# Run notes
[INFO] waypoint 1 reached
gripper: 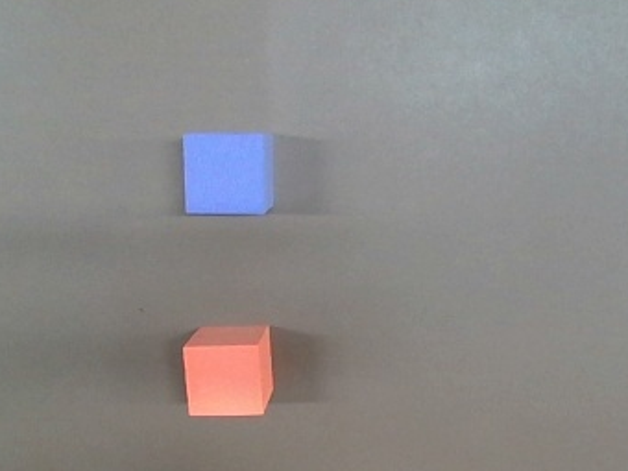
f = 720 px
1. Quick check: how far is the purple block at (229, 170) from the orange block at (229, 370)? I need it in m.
0.159 meters
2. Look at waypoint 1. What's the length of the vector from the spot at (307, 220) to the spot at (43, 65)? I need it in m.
0.250 meters
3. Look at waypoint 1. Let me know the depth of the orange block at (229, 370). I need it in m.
0.573 meters
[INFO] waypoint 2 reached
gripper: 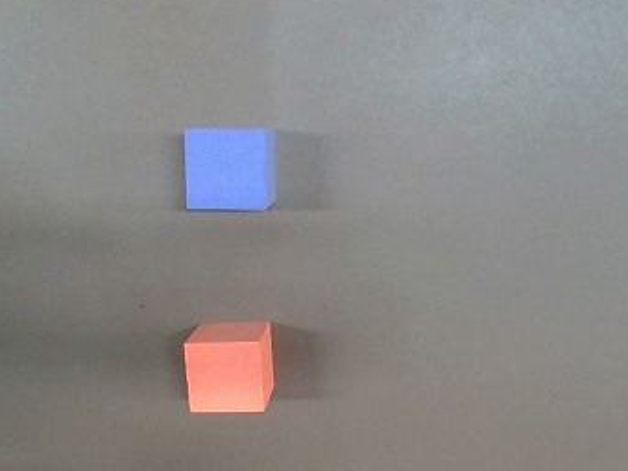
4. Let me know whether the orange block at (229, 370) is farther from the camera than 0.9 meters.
No
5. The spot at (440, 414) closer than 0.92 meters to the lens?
Yes
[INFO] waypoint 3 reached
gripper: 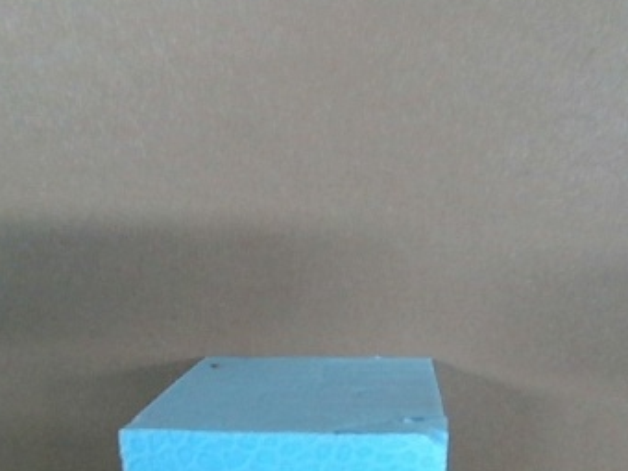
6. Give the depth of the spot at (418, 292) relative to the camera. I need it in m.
0.178 meters
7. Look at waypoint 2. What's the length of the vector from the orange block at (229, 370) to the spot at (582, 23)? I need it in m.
0.388 meters
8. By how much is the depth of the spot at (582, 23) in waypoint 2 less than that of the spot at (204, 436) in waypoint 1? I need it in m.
0.087 meters
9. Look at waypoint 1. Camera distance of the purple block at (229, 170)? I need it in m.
0.544 meters
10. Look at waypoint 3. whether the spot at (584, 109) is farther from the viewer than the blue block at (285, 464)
Yes
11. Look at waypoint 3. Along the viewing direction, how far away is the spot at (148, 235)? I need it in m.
0.185 meters
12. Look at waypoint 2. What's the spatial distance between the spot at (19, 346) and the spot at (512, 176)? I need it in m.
0.457 meters
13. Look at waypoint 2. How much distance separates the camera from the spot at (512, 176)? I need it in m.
0.584 meters
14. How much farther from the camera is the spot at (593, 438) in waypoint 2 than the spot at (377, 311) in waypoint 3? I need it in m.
0.435 meters
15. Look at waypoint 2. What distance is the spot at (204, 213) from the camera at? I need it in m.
0.613 meters
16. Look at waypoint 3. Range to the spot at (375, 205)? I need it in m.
0.178 meters
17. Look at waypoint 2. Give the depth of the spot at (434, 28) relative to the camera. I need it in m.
0.571 meters
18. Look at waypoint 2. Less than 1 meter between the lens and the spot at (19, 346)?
Yes
